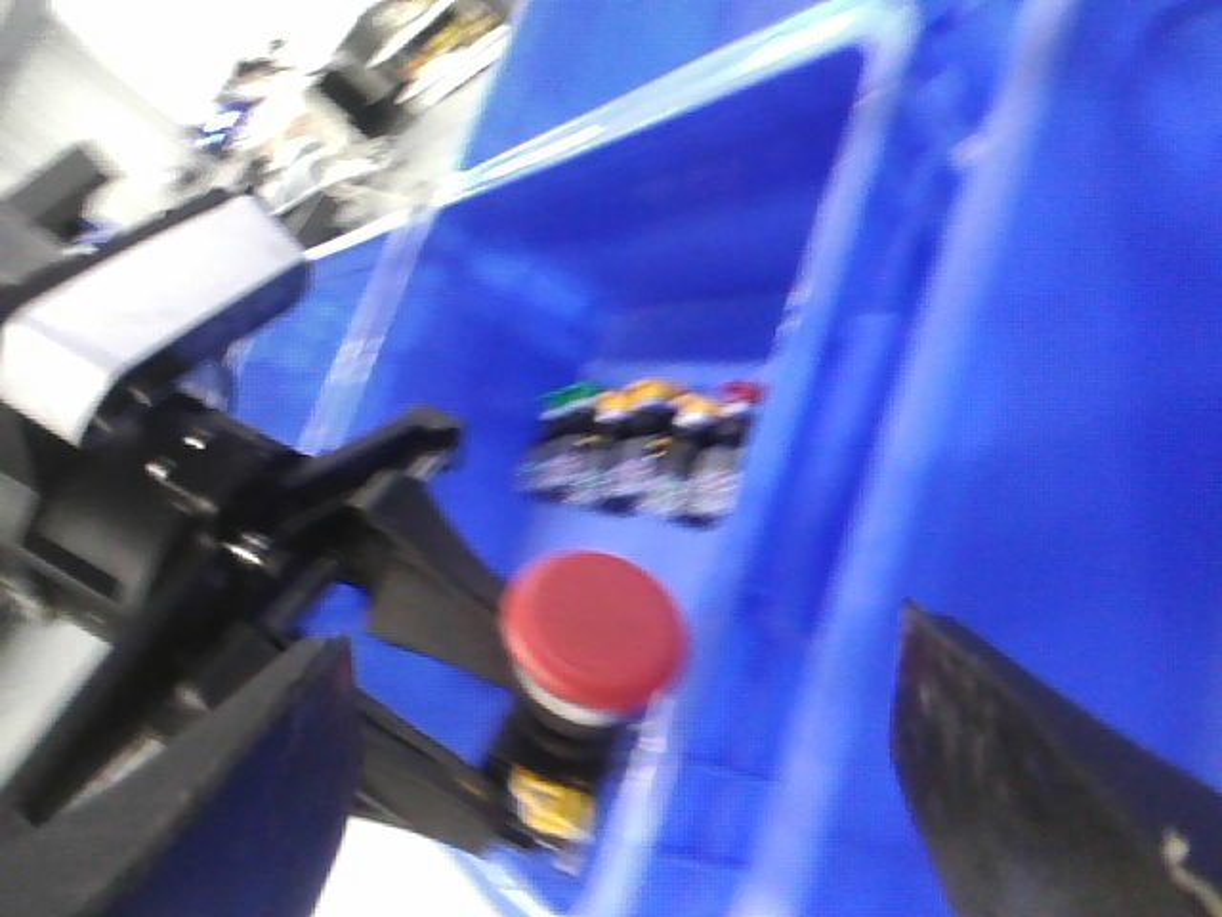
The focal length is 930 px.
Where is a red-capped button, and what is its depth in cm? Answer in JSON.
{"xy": [592, 629], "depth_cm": 19.7}
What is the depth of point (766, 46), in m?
0.349
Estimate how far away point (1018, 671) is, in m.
0.098
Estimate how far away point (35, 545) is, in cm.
20.7
